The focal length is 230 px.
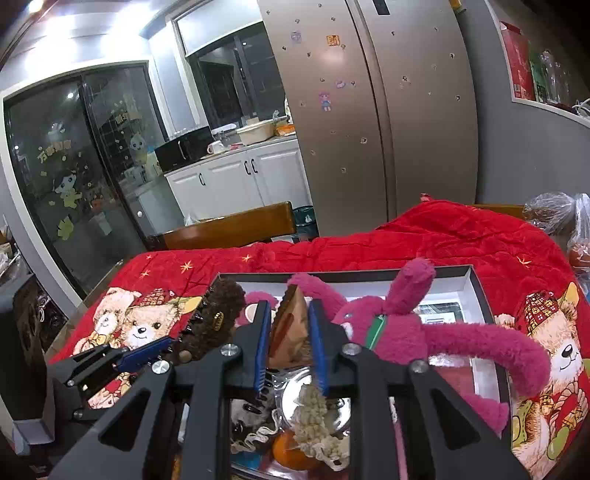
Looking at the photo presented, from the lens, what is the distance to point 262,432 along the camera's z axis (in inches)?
4.70

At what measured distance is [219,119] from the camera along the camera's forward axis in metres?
1.85

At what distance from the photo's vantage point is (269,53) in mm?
1360

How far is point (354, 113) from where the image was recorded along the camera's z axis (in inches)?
33.06

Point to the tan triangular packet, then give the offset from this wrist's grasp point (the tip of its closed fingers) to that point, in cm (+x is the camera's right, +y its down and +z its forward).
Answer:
(291, 328), offset (0.0, 0.4, -2.1)

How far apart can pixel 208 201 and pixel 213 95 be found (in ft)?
3.43

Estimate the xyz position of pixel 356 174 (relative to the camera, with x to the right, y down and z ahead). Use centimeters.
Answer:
(32.3, -34.5, 101.5)

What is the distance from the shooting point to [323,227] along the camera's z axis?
4.094ft

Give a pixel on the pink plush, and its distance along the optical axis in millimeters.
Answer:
(405, 325), 136 millimeters

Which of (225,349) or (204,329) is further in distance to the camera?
(204,329)

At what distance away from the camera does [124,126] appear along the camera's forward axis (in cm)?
139.3

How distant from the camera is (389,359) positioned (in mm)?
124

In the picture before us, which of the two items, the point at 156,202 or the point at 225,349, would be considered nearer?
the point at 225,349

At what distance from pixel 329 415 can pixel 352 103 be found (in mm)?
1039

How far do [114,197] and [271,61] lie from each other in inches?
67.00

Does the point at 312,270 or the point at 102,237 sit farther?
the point at 102,237

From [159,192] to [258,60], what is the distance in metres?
1.52

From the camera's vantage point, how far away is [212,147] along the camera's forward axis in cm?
164.4

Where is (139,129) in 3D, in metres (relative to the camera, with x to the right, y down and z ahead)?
(-1.401, -1.104, 1.569)
